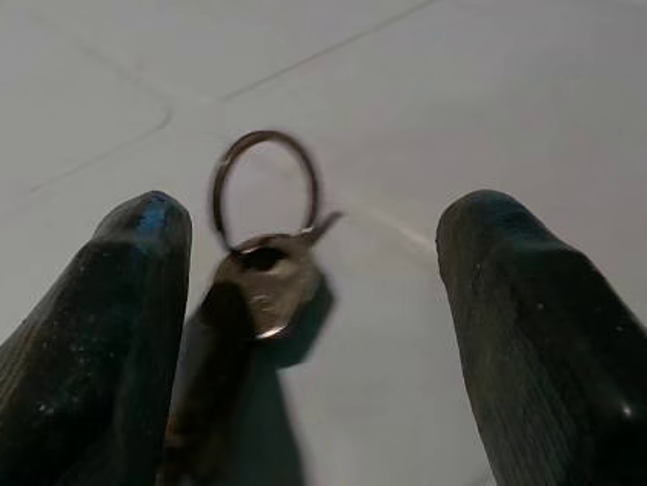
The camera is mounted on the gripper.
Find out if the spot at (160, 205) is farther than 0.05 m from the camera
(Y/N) Y.
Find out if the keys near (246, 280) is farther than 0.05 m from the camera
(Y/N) Y.
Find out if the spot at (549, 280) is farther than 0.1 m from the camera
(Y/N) N.
